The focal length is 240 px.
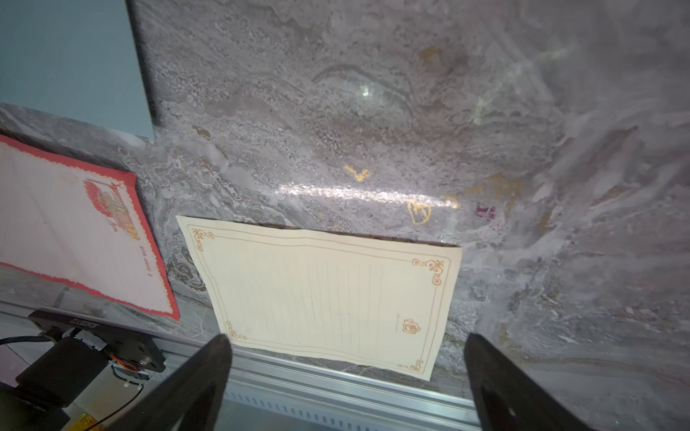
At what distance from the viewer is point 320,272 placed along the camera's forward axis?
185 millimetres

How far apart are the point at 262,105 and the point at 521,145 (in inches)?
5.22

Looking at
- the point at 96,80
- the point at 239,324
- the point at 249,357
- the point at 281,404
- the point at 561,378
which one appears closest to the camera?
the point at 96,80

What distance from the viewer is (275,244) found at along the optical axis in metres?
0.180

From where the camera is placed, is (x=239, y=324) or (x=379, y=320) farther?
(x=239, y=324)

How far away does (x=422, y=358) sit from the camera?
211 millimetres

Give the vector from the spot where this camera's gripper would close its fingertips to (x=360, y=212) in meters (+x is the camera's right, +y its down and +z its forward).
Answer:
(0.009, -0.050, 0.057)

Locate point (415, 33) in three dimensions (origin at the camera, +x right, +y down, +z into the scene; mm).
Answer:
(30, -71, 103)

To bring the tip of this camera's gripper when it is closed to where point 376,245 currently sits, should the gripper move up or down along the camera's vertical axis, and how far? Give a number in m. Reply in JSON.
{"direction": "up", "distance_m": 0.029}

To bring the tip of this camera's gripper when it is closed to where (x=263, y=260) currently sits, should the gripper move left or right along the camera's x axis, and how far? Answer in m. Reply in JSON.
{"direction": "left", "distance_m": 0.065}

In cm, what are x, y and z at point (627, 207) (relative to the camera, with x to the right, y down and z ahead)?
(13.9, -0.2, 11.9)

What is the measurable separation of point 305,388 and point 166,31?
1.073 ft

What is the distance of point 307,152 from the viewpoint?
0.140 meters

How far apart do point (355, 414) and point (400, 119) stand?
0.320 meters

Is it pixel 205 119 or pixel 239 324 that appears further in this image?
pixel 239 324

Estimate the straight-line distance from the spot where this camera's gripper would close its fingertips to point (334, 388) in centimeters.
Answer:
22.1

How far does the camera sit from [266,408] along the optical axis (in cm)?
34.1

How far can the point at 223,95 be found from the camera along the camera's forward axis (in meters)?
0.134

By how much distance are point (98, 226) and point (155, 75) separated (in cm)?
15.7

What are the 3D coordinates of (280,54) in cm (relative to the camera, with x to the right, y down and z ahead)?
(-3.2, -7.1, 11.8)

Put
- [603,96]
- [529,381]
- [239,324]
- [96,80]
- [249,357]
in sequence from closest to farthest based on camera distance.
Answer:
1. [529,381]
2. [603,96]
3. [96,80]
4. [239,324]
5. [249,357]

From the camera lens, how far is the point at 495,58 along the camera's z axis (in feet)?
0.333

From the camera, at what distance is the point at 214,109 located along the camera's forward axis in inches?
5.47

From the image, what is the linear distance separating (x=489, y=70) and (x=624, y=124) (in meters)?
0.061

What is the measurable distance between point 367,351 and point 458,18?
0.233 meters

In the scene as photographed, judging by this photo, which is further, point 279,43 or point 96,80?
point 96,80

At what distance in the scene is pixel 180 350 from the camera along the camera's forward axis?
308 millimetres
